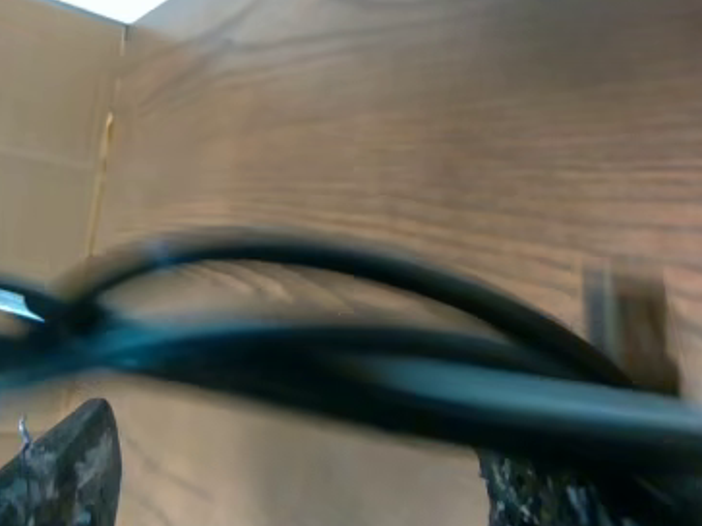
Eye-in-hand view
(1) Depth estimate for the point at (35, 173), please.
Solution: 826 mm
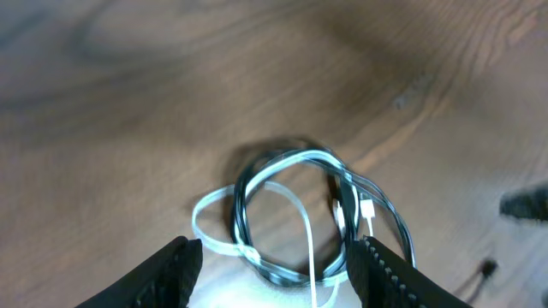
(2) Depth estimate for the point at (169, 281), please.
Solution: 80 mm
